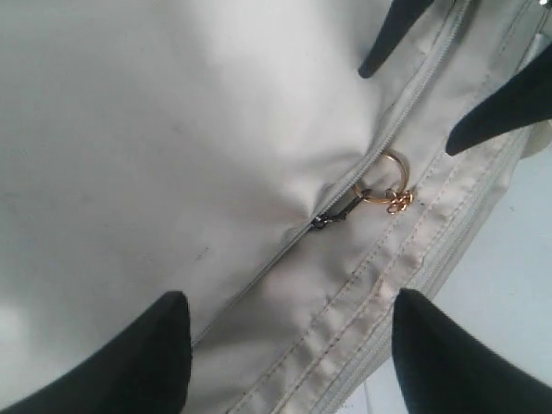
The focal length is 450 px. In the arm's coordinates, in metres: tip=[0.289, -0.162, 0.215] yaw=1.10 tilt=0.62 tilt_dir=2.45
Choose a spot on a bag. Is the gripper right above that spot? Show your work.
Bag: pixel (176, 139)
Spot straight below the gripper: (257, 320)
Gap right in the picture: about -0.039 m
Gap up in the picture: about 0.078 m
Picture right, in the arm's axes = (cos(yaw), sin(yaw)) = (cos(1.10), sin(1.10)) = (0.454, 0.891)
Picture up, in the arm's axes = (-sin(yaw), cos(yaw)) = (-0.891, 0.454)
Move = gap right * picture right + gap up * picture up = -0.039 * (0.454, 0.891) + 0.078 * (-0.891, 0.454) = (-0.087, 0.001) m
Goal = tip + move = (0.289, -0.162) + (-0.087, 0.001) = (0.202, -0.161) m
Distance to move = sqrt((-0.087)^2 + 0.001^2) = 0.087 m
Lined up (within 0.02 m)? 0.087 >= 0.02, so no
